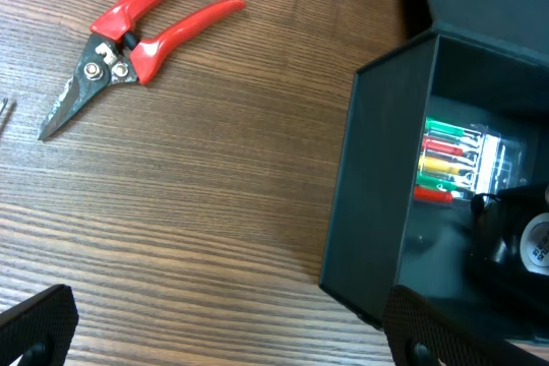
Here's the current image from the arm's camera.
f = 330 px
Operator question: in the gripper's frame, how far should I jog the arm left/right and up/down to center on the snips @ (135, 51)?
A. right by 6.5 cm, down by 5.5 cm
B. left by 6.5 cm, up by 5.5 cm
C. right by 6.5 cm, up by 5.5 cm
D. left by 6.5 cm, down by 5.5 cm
B. left by 6.5 cm, up by 5.5 cm
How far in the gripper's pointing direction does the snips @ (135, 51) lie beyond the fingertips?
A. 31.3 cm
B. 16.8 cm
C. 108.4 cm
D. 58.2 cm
B. 16.8 cm
